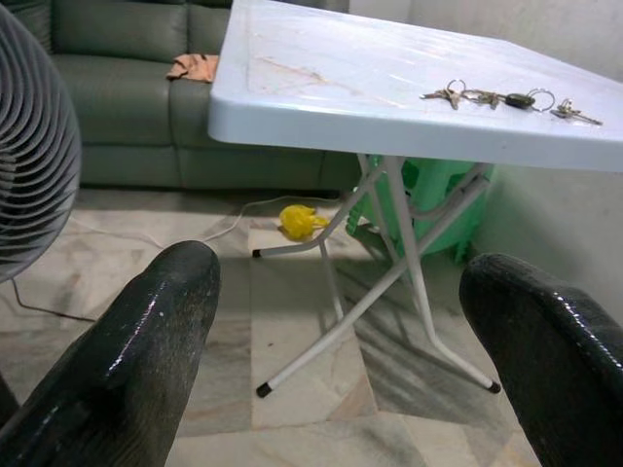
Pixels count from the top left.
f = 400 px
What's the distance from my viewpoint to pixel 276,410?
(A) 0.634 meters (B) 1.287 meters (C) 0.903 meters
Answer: (C)
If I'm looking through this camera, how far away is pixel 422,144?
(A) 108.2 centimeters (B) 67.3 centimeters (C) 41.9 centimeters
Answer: (C)
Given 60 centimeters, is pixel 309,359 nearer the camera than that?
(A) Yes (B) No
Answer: (B)
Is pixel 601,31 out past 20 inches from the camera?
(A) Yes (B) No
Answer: (A)
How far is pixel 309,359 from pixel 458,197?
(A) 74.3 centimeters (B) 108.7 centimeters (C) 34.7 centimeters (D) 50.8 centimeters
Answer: (D)
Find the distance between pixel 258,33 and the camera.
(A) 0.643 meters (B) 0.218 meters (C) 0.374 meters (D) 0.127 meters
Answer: (A)
